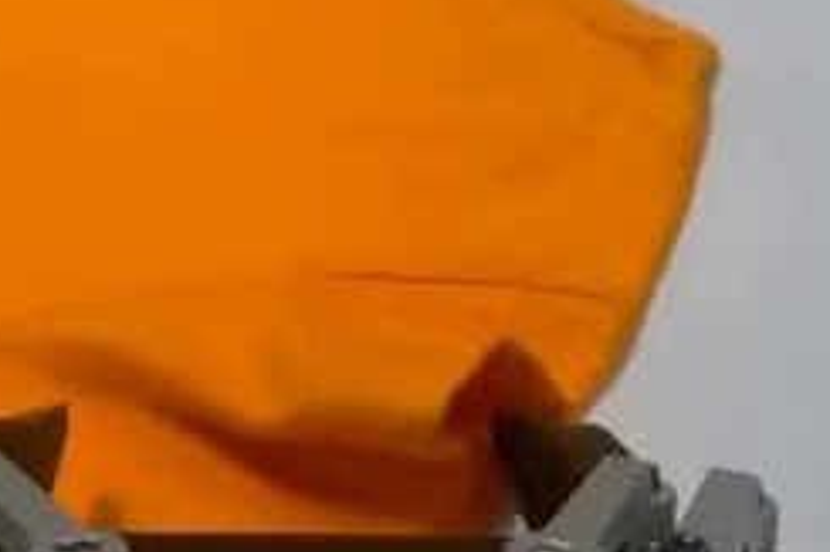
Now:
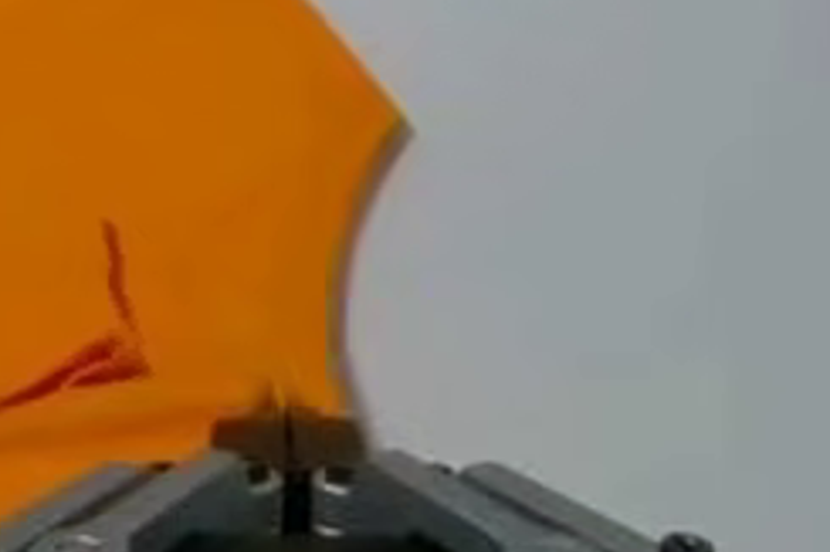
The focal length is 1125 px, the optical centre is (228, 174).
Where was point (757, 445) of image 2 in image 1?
out of view
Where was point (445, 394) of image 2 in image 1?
out of view
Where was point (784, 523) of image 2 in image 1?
out of view
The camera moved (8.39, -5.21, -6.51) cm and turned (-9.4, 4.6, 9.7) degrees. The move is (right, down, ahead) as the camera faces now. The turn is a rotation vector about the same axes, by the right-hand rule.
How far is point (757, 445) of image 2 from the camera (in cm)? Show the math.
Match in image 1: out of view, so can't triangulate
Depth by eye ≈ 24.1 cm
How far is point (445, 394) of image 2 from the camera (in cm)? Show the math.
Match in image 1: out of view, so can't triangulate
Depth by eye ≈ 27.1 cm
